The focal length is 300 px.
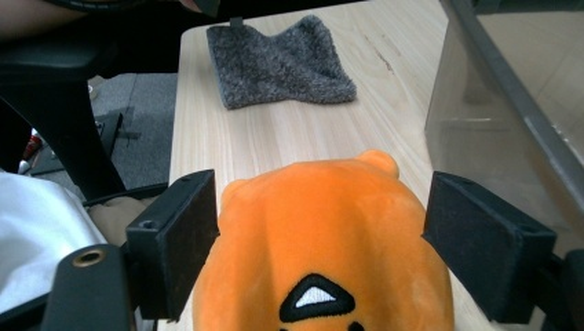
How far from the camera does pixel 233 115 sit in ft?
1.081

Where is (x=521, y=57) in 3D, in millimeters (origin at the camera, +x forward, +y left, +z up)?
(253, -195, 92)

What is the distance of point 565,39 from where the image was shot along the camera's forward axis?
0.242m

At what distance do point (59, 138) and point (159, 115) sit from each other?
1029 millimetres

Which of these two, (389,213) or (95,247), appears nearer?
(95,247)

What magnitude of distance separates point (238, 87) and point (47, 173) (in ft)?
4.024

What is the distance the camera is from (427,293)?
0.120m

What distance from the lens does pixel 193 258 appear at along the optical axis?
3.10 inches

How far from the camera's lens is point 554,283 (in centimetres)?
6.0

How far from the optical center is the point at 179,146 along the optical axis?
30.3cm

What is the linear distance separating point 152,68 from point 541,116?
4.480 feet

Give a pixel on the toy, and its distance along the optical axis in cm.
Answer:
(324, 248), 11.5 cm

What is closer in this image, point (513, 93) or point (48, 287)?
point (513, 93)

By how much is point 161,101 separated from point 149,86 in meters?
0.160

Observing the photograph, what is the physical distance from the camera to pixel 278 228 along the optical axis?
128 mm

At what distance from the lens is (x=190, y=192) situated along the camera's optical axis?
0.081 metres

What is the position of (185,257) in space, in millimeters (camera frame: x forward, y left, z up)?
(74, 27, -23)
